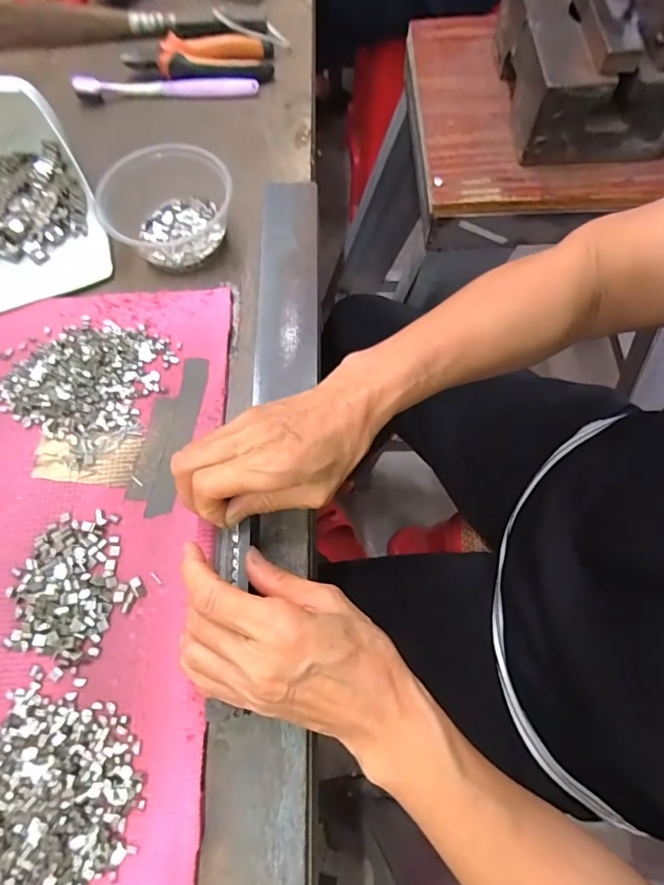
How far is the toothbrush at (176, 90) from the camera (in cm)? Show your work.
Edge pixels: (73, 89), (259, 92)
Physical span across the line of sight ≈ 19.1 cm
Apparent span = sqrt((259 - 73)^2 + (92 - 89)^2) = 186 px
Focal length ≈ 490 px
Depth = focal length * physical span / apparent span = 490 * 19.1 / 186 = 50.3 cm
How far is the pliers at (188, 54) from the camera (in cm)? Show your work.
Edge pixels: (121, 57), (273, 65)
Physical span across the line of sight ≈ 15.7 cm
Apparent span = sqrt((273 - 121)^2 + (65 - 57)^2) = 152 px
Depth = focal length * physical span / apparent span = 490 * 15.7 / 152 = 50.6 cm
